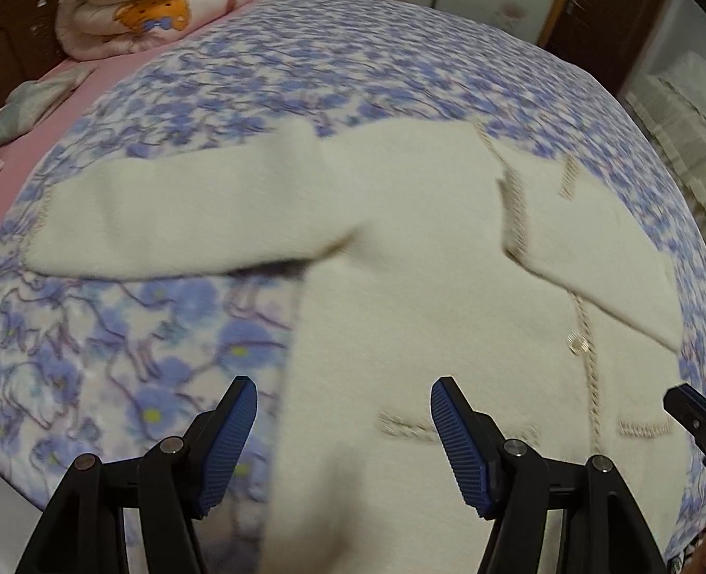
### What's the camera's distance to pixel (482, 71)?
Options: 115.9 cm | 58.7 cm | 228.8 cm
58.7 cm

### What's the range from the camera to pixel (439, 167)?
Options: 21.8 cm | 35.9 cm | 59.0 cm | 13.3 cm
35.9 cm

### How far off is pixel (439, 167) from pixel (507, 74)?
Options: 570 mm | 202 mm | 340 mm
570 mm

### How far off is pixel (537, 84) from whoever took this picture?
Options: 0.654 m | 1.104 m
0.654 m

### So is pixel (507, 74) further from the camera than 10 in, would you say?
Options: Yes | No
Yes

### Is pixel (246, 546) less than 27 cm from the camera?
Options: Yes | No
Yes

